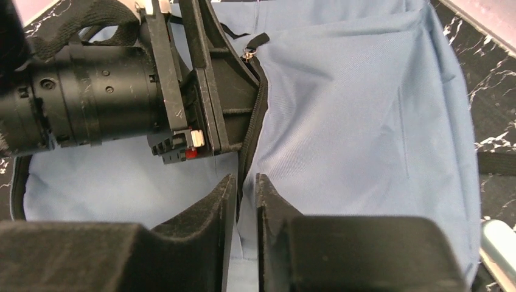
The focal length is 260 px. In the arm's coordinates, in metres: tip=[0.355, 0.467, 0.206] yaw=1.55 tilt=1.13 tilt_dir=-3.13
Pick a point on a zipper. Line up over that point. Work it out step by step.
Zipper: pixel (246, 154)
Spot straight below the gripper: (255, 193)
Gap right in the image ≈ -0.001 m
Gap up in the image ≈ 0.019 m
Image right, in the arm's axes = (cos(yaw), sin(yaw)) = (cos(1.55), sin(1.55)) = (0.021, 1.000)
Image up, in the arm's axes = (-sin(yaw), cos(yaw)) = (-1.000, 0.021)
Move = gap right × image right + gap up × image up = -0.001 × (0.021, 1.000) + 0.019 × (-1.000, 0.021) = (-0.019, -0.001) m
Target = tip + move = (0.355, 0.467) + (-0.019, -0.001) = (0.336, 0.466) m
Length of the move = √((-0.019)² + (-0.001)²) = 0.019 m
Lined up to begin with (within 0.02 m)? 0.019 < 0.02, so yes
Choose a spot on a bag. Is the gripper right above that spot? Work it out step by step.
Bag: pixel (361, 148)
Spot straight below the gripper: (255, 193)
Gap right in the image ≈ 0.096 m
Gap up in the image ≈ 0.038 m
Image right, in the arm's axes = (cos(yaw), sin(yaw)) = (cos(1.55), sin(1.55)) = (0.021, 1.000)
Image up, in the arm's axes = (-sin(yaw), cos(yaw)) = (-1.000, 0.021)
Move = gap right × image right + gap up × image up = 0.096 × (0.021, 1.000) + 0.038 × (-1.000, 0.021) = (-0.036, 0.097) m
Target = tip + move = (0.355, 0.467) + (-0.036, 0.097) = (0.319, 0.564) m
Length of the move = √((-0.036)² + 0.097²) = 0.103 m
Lined up (within 0.02 m)? 0.103 ≥ 0.02, so no
